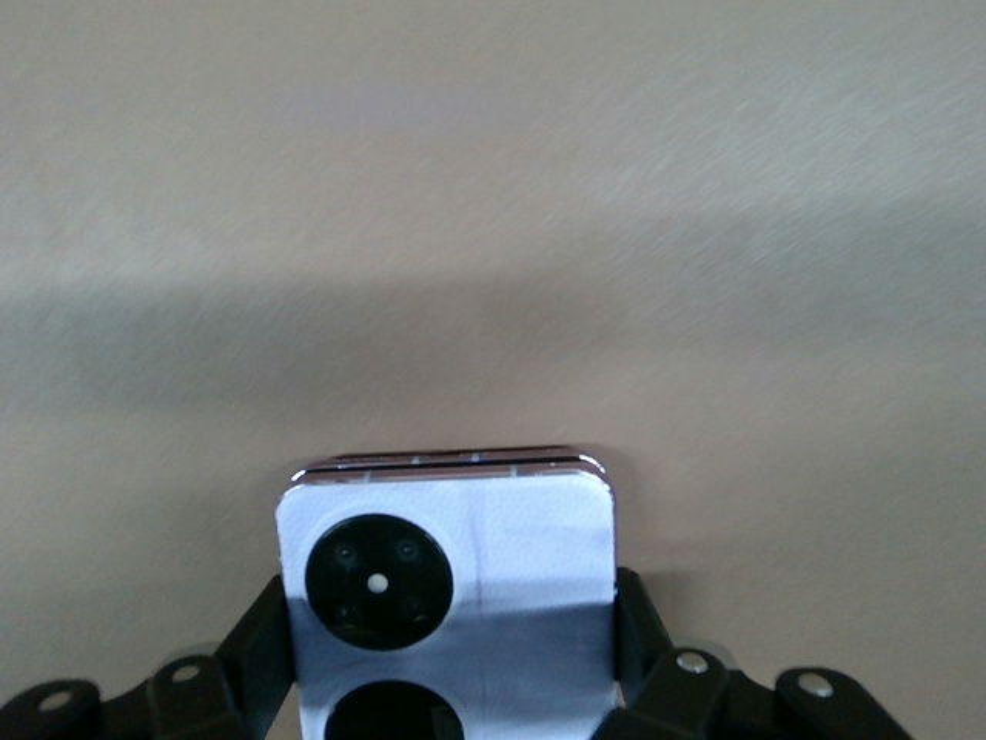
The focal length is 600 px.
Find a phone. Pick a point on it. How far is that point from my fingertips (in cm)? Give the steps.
Where the fingertips would meet: at (457, 589), depth ~ 16.4 cm
Phone: at (447, 595), depth ~ 12.7 cm
Ahead = object depth - fingertip depth = 12.7 - 16.4 = -3.7 cm
Right of the fingertips ~ 0.0 cm
Down from the fingertips ~ -1.2 cm
Total distance = sqrt(ahead**2 + right**2 + down**2) = sqrt((-3.7)**2 + 0.0**2 + (-1.2)**2) = 3.9 cm
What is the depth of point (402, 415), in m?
0.142
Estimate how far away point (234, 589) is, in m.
0.151
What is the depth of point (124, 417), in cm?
14.4
